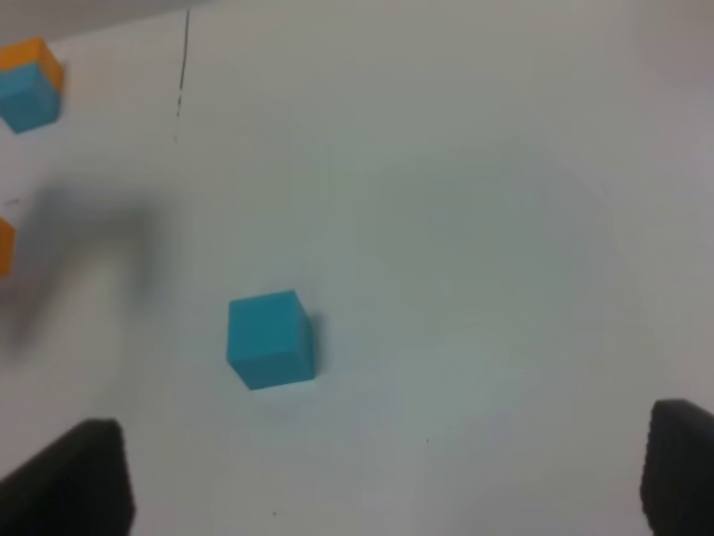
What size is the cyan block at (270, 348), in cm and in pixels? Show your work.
Physical span ≈ 5.5 cm
Opposite edges: (261, 296), (277, 384)
Span in the image = √((277 - 261)² + (384 - 296)²) = 89 px
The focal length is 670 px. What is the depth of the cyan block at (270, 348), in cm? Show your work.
Distance from the camera = focal length × physical span / span in the image = 670 × 5.5 / 89 = 41.4 cm
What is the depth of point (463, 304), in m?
0.43
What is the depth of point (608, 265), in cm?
43.0
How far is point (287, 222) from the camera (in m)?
0.50
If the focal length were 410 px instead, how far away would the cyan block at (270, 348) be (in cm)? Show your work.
Distance from the camera = focal length × physical span / span in the image = 410 × 5.5 / 89 = 25.3 cm
